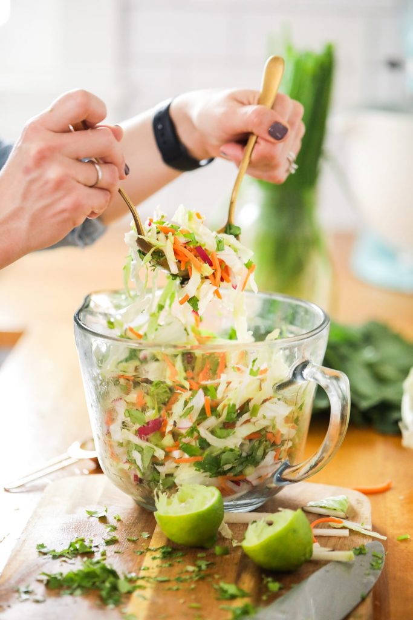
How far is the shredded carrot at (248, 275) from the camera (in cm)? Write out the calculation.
Edges: (252, 262), (252, 290)
True span ≈ 2.3 cm
Span in the image = 290 - 262 = 28 px
Focal length ≈ 1220 px
Depth = focal length · true span / span in the image = 1220 · 2.3 / 28 = 100.2 cm
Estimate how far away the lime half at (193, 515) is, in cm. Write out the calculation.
Edges: (154, 515), (224, 515)
True span ≈ 5.1 cm
Span in the image = 224 - 154 = 70 px
Depth = focal length · true span / span in the image = 1220 · 5.1 / 70 = 88.9 cm
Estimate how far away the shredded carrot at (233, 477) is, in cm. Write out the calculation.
Edges: (219, 477), (245, 477)
True span ≈ 2.0 cm
Span in the image = 245 - 219 = 26 px
Depth = focal length · true span / span in the image = 1220 · 2.0 / 26 = 93.8 cm
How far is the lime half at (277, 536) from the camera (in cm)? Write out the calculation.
Edges: (241, 543), (313, 543)
True span ≈ 5.1 cm
Span in the image = 313 - 241 = 72 px
Depth = focal length · true span / span in the image = 1220 · 5.1 / 72 = 86.4 cm
